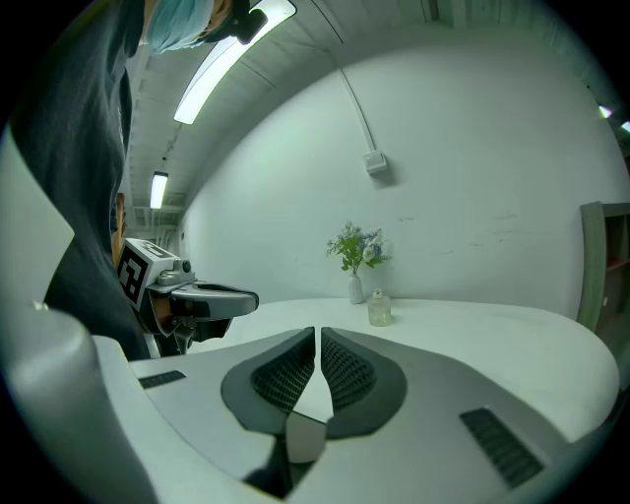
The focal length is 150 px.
Query: Estimate the distance from the camera to the point at (x=384, y=255). Answer in cm.
Result: 61.4 cm
Query: what is distance of the point at (x=450, y=242) to the camera
Answer in cm.
Result: 46.9 cm
Query: How far away does the point at (x=317, y=160) sit from the point where this was shot? Answer in cm.
Result: 76.5 cm
Query: Depth estimate for the point at (x=219, y=238), please. Answer in cm.
Result: 145.3 cm
Query: Estimate depth: the point at (x=416, y=179). Answer in cm.
Result: 51.9 cm
Query: Distance of the point at (x=240, y=284) from the lens? Answer in cm.
Result: 123.9 cm
Query: I want to know how far the point at (x=234, y=283) is from the camera. Answer in cm.
Result: 129.9 cm
